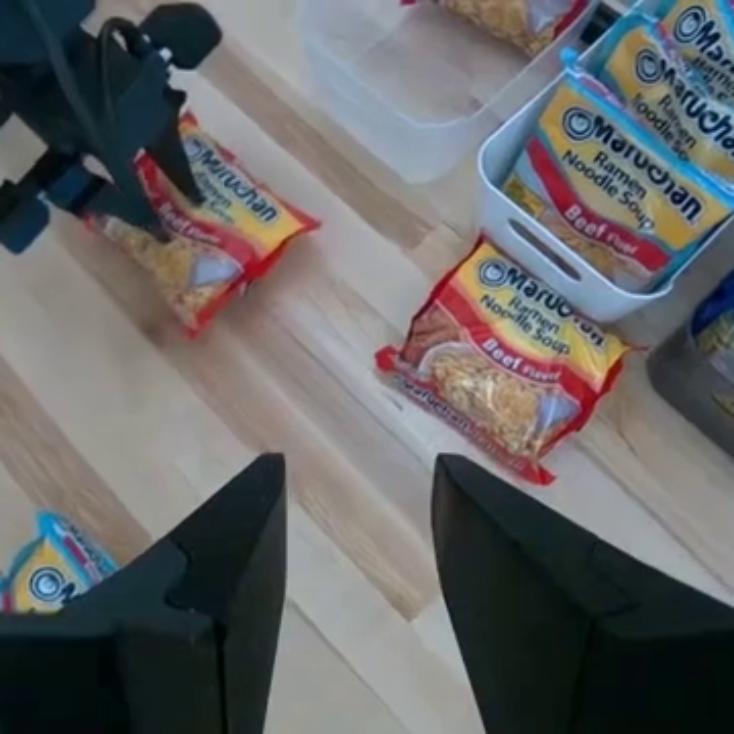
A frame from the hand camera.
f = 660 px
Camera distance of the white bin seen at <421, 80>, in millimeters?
515
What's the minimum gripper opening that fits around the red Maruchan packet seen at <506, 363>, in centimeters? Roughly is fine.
12
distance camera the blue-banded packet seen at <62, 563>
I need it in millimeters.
387
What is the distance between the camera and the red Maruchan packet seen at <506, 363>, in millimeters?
418
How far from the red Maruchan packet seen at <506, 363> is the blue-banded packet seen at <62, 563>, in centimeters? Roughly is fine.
30
